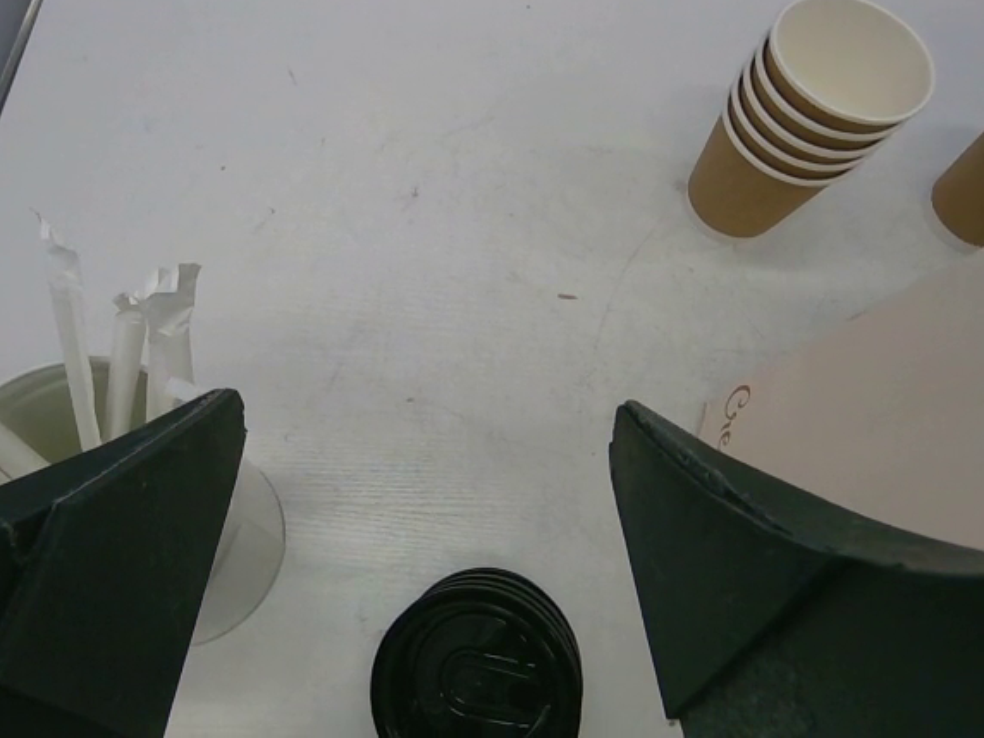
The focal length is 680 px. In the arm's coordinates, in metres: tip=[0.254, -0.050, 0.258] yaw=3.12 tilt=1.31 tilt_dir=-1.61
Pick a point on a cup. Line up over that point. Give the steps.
Cup: pixel (850, 66)
Spot straight below the gripper: (400, 546)
Gap right in the image ≈ 0.223 m
Gap up in the image ≈ 0.232 m
Image right, in the arm's axes = (cos(yaw), sin(yaw)) = (cos(3.12), sin(3.12)) = (-1.000, 0.022)
Image up, in the arm's axes = (-sin(yaw), cos(yaw)) = (-0.022, -1.000)
Move = gap right × image right + gap up × image up = 0.223 × (-1.000, 0.022) + 0.232 × (-0.022, -1.000) = (-0.228, -0.227) m
Target = tip + move = (0.254, -0.050) + (-0.228, -0.227) = (0.026, -0.277) m
Length of the move = √((-0.228)² + (-0.227)²) = 0.322 m
Already lined up (within 0.02 m)? 0.322 ≥ 0.02, so no
